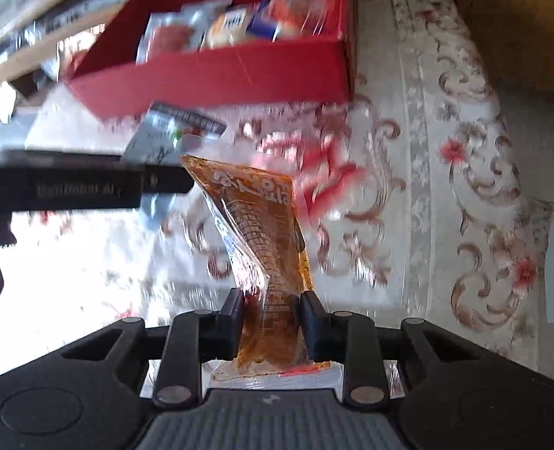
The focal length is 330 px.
camera to point (439, 315) distance pls
(in centimetres) Answer in JSON. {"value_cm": 18.2}
How far is point (416, 415) from me, looking through this camera in centimetres? Answer in JSON. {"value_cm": 4.8}
Point (176, 86) or point (483, 189): which one is nearer the camera? Answer in JSON. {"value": "point (483, 189)"}
the depth at point (542, 104) in centimetres? Answer in JSON. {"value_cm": 46.3}
Depth reading at point (118, 76) in centimetres? Answer in JSON. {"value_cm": 25.1}
Along the viewing direction, how far away is point (509, 10) in centimetres? Answer in JSON. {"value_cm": 26.0}
How far off is point (439, 315) from point (118, 76) in centimetres? Answer in JSON. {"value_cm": 31.8}
